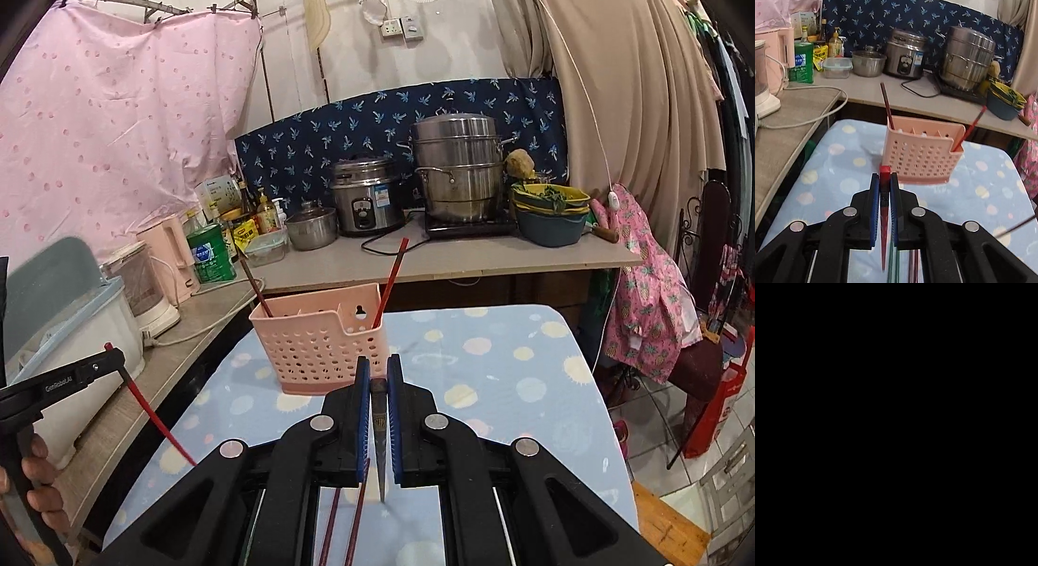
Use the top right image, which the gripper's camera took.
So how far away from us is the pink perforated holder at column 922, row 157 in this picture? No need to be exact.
37 centimetres
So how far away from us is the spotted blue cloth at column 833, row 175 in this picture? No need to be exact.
39 centimetres
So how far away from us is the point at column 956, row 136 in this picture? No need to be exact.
42 centimetres
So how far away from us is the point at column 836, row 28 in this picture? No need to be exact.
82 centimetres
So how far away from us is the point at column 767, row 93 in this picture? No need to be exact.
43 centimetres
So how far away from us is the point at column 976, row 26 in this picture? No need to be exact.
89 centimetres
